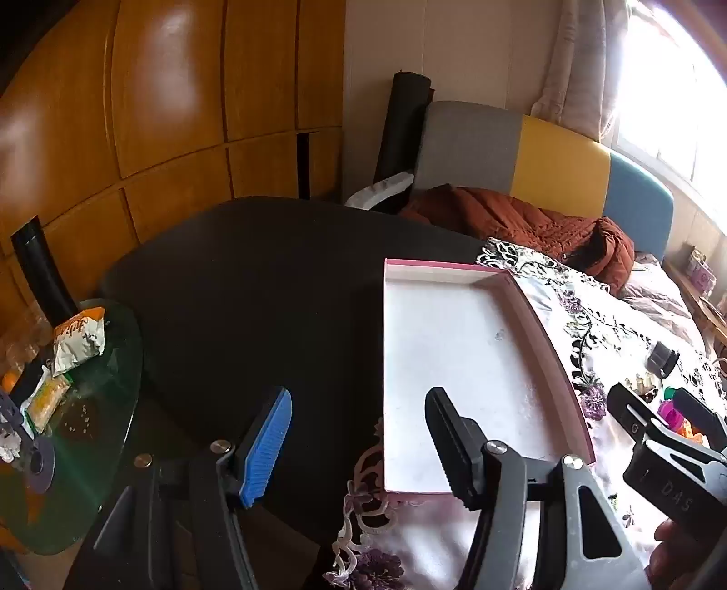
Query: Depth check: which is nearer the camera, the spot at [336, 233] or the spot at [535, 383]?
Result: spot at [535, 383]
Query: Estimate the true distance between the spot at [421, 205] and the spot at [576, 435]. I need it in centimeters. Just the number.
Result: 82.7
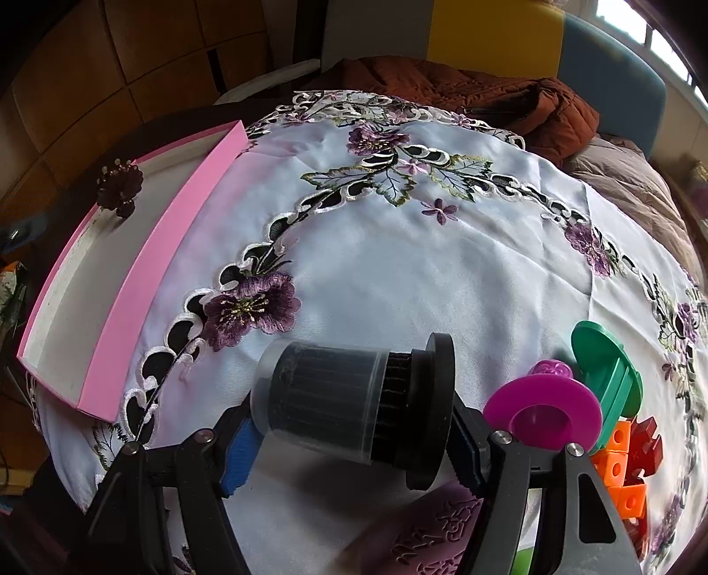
Query: Depth check: which is nearer the camera, the spot at [326, 448] or the spot at [242, 350]?
Result: spot at [326, 448]
Query: Estimate the true distance between the spot at [304, 210] and the spot at [336, 526]. I need it in centimeters. Just the number.
Result: 19.5
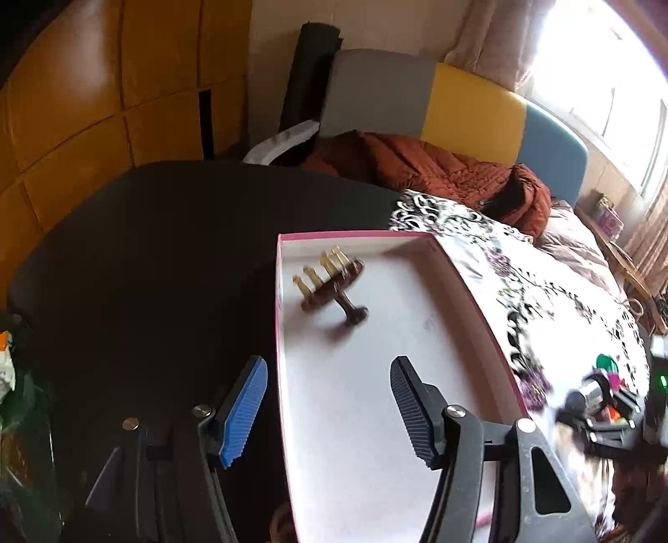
Query: Depth check: which is nearer the camera, the spot at [498, 105] or the spot at [375, 463]?
Result: spot at [375, 463]
Query: Estimate the true distance between the spot at [286, 461] and the spot at [498, 105]. I need it in centimeters. Just the number.
Result: 109.6
